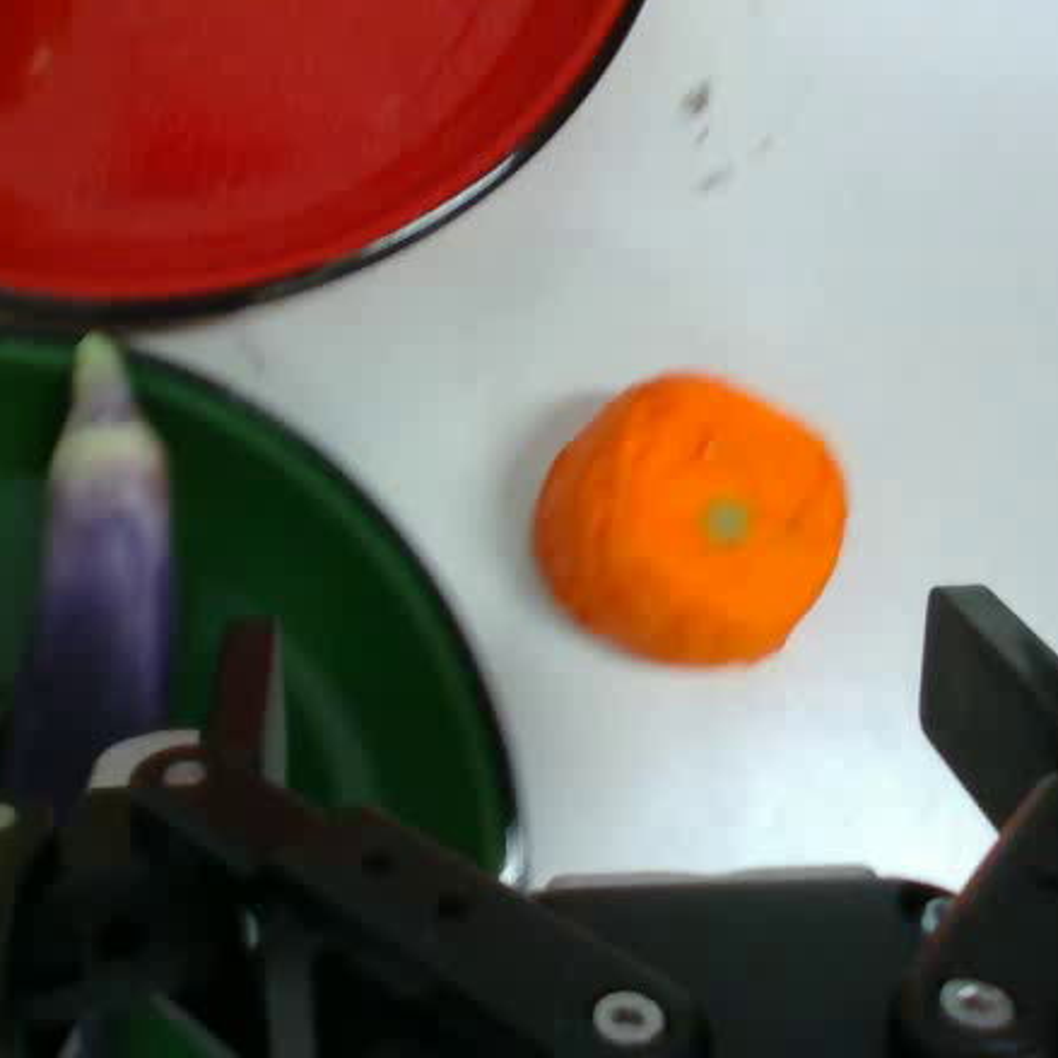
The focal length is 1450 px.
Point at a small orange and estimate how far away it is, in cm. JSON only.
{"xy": [690, 514], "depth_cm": 27.6}
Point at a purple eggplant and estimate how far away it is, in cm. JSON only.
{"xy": [90, 690], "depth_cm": 26.7}
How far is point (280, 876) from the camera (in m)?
0.116
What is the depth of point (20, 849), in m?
0.124
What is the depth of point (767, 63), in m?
0.340
